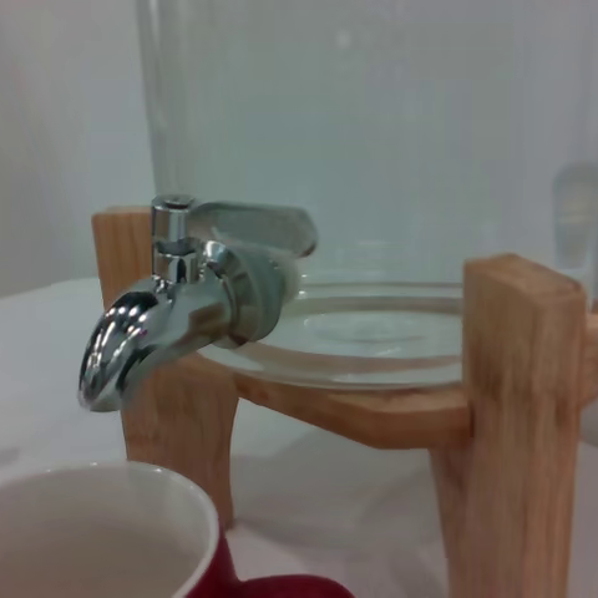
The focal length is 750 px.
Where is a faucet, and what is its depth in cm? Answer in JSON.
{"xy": [180, 305], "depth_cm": 20.6}
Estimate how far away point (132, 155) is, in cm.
64.3
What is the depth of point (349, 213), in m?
0.21
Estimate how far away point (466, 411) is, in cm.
21.0
